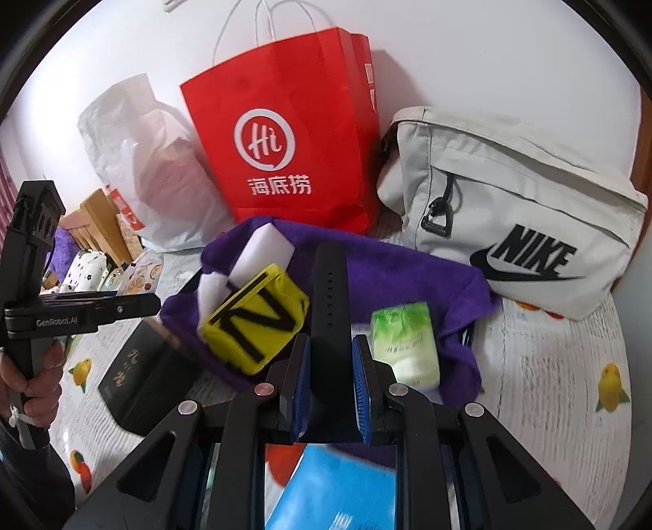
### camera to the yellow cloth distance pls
0.236 m

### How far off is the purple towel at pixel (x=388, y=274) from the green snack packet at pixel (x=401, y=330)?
0.093 m

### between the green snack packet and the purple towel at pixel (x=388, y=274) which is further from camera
the purple towel

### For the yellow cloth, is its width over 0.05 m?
yes

